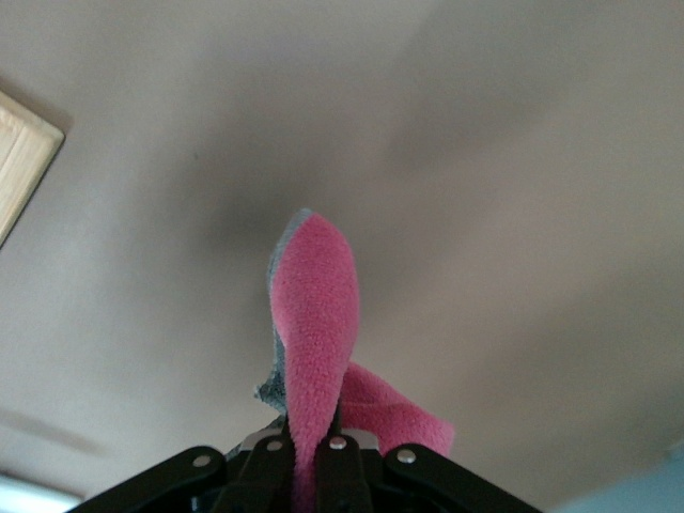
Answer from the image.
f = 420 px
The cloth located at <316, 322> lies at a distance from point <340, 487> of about 5.6 cm.
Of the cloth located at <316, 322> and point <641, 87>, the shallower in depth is the cloth located at <316, 322>.
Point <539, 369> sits 45.5 cm from the camera.
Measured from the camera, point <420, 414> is 15.1 cm away.
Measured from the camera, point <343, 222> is 32.8 cm away.
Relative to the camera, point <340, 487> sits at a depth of 9.1 cm.
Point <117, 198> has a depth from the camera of 30.6 cm.
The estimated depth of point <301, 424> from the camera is 11.9 cm.
